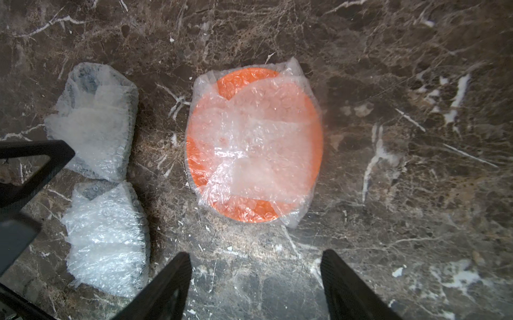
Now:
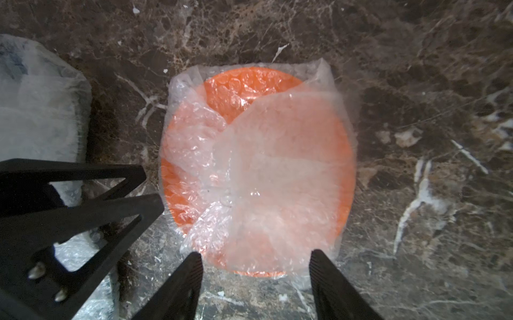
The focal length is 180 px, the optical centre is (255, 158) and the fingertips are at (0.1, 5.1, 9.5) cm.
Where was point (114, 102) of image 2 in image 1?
[154, 103]
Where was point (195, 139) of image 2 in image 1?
[211, 116]
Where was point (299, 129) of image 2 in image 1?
[279, 102]
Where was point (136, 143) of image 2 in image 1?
[168, 132]
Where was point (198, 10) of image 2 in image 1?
[213, 36]
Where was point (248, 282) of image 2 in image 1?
[251, 236]
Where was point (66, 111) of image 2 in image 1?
[122, 108]
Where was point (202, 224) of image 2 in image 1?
[215, 181]
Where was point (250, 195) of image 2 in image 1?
[247, 150]
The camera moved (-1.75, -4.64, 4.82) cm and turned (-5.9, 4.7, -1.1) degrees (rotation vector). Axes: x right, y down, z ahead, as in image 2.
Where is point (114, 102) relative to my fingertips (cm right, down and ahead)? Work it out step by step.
Match in image 1: (154, 103)
Lens distortion: small
Without the rotation = (154, 103) rotated by (5.9, -4.7, 1.1) degrees = (130, 76)
Disparity in y = 76 - 102 = -26 px
Pixels from centre = 76 - 158 = -82 px
Depth = (focal length * move down - pixels from centre * move ahead) / disparity = (180 * (-4.64) - (-82) * 4.82) / (-26) = (-835.2 - (-395.24)) / (-26) = -439.96 / (-26) = 16.9 cm
Right of the camera: about -13.3 cm
Down from the camera: about -4.9 cm
From the fingertips = (right, down, depth) - fingertips = (-13.3, -4.9, 16.9) - (0.1, 5.1, 9.5) = (-13.4, -10.0, 7.4) cm
Between the fingers? no
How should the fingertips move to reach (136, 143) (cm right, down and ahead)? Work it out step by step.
Match in image 1: (168, 132)
Lens distortion: small
Without the rotation = (168, 132) rotated by (5.9, -4.7, 1.1) degrees = (148, 109)
Disparity in y = 109 - 143 = -34 px
Pixels from centre = 109 - 158 = -49 px
Depth = (focal length * move down - pixels from centre * move ahead) / disparity = (180 * (-4.64) - (-49) * 4.82) / (-34) = (-835.2 - (-236.18)) / (-34) = -599.02 / (-34) = 17.6 cm
Right of the camera = (x - centre x) * depth / focal length = (136 - 255) * 17.6 / 180 = -11.6 cm
Down from the camera = (y - centre y) * depth / focal length = (143 - 158) * 17.6 / 180 = -1.5 cm
From the fingertips = (right, down, depth) - fingertips = (-11.6, -1.5, 17.6) - (0.1, 5.1, 9.5) = (-11.7, -6.6, 8.1) cm
Between the fingers? no
